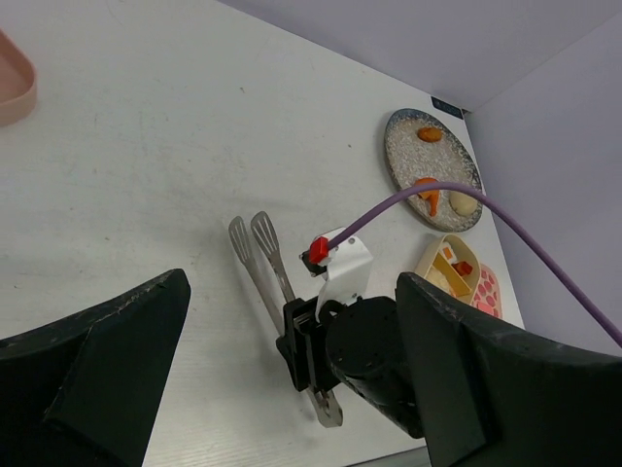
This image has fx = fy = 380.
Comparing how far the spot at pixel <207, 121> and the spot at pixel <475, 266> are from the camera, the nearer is the spot at pixel <207, 121>.
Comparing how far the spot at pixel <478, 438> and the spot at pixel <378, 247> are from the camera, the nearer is the spot at pixel <478, 438>.
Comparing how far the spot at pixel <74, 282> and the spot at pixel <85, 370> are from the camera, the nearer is the spot at pixel <85, 370>.
